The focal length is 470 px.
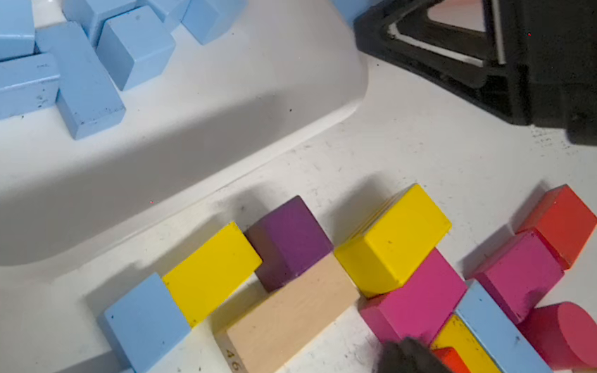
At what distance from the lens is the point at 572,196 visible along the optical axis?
0.405 meters

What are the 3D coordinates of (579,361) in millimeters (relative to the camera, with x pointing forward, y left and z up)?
(317, -134, -78)

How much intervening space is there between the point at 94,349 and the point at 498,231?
275 millimetres

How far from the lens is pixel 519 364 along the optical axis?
12.31 inches

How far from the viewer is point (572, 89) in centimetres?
17.1

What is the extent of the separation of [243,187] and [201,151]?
30 millimetres

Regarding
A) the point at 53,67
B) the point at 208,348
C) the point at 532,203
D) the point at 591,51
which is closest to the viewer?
the point at 591,51

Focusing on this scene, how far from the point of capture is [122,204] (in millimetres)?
231

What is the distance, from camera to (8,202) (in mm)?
199

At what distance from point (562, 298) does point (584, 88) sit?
0.241 meters

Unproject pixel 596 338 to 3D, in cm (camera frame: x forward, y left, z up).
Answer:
(32.9, -14.8, -6.9)

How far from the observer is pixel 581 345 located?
0.320 m

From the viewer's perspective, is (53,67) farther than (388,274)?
No

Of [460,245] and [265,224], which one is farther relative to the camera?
[460,245]

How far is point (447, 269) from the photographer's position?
1.026 feet

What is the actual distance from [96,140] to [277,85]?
129 millimetres

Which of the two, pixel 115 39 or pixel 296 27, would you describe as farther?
pixel 296 27

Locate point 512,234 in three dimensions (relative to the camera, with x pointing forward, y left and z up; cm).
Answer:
(38.2, -13.3, -2.4)

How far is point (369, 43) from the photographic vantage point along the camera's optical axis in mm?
231

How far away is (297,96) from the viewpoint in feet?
1.016

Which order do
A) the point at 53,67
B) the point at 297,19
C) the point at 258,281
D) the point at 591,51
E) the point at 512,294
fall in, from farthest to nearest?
the point at 512,294, the point at 297,19, the point at 258,281, the point at 53,67, the point at 591,51

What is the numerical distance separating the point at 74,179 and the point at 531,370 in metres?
0.257

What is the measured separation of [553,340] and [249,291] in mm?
167
